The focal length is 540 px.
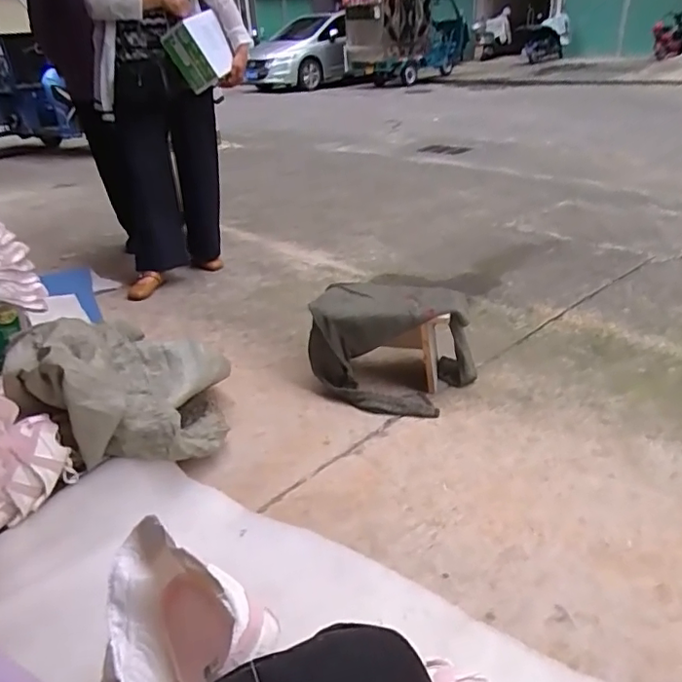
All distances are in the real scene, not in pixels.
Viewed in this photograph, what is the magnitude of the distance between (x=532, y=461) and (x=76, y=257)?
215.6 cm

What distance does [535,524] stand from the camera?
1.026 meters

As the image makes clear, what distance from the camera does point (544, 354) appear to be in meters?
1.640

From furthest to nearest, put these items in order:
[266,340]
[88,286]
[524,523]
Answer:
[88,286], [266,340], [524,523]

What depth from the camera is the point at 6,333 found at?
1.418 meters

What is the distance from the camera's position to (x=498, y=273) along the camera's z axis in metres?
2.256

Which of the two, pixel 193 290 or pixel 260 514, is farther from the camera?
pixel 193 290

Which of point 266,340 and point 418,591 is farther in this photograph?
point 266,340

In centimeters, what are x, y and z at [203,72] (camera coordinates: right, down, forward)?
(-45.5, -88.7, 179.5)

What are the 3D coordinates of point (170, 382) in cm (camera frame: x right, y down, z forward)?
(-37.7, 9.2, 120.6)

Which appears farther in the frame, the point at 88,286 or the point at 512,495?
the point at 88,286

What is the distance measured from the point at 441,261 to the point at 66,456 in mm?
1597

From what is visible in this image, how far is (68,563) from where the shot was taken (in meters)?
0.989

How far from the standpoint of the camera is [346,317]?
1.380m

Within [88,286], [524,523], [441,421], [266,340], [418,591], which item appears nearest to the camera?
[418,591]

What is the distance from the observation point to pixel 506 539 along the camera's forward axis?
1.003 meters

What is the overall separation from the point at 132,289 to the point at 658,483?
5.939 ft

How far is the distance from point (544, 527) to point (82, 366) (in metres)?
0.928

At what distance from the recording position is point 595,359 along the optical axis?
1595 millimetres

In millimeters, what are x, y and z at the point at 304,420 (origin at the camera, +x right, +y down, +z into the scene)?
(-90, 196, 1342)

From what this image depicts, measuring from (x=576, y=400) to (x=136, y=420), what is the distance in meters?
1.071

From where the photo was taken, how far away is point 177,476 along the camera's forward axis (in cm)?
112.5

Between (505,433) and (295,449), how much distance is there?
1.639 ft
